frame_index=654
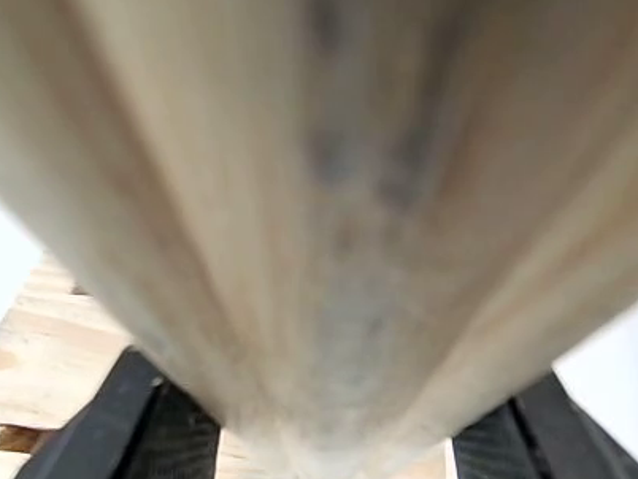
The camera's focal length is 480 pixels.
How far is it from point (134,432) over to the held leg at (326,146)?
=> Around 4.4 cm, point to point.
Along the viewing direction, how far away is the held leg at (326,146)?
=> Looks like 4.6 cm.
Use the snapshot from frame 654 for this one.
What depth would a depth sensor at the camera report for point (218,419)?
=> Roughly 7.9 cm.
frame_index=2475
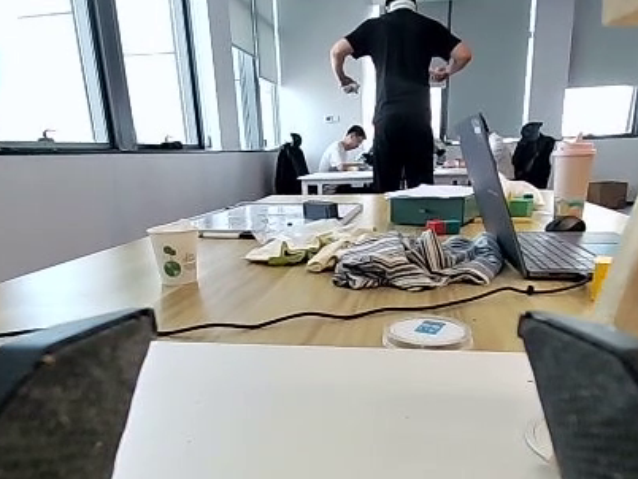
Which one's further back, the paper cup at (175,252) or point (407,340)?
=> The more distant is the paper cup at (175,252).
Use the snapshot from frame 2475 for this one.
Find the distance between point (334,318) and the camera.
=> Roughly 53.8 cm from the viewpoint.
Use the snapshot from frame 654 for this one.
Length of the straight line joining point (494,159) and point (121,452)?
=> It comes to 5.5 cm.
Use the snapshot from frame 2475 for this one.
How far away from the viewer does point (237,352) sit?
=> Approximately 40.8 cm.
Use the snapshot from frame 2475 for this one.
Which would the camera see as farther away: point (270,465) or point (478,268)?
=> The more distant is point (478,268).
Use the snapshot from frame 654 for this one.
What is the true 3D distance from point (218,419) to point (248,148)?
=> Looks like 5.2 cm.
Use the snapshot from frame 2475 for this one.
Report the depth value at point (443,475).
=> It's about 25.0 cm away.
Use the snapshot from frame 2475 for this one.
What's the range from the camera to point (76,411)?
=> Estimated at 6.8 cm.
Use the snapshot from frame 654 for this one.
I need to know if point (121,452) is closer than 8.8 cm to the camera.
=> yes
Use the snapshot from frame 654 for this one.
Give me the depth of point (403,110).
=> Roughly 4.3 cm from the viewpoint.
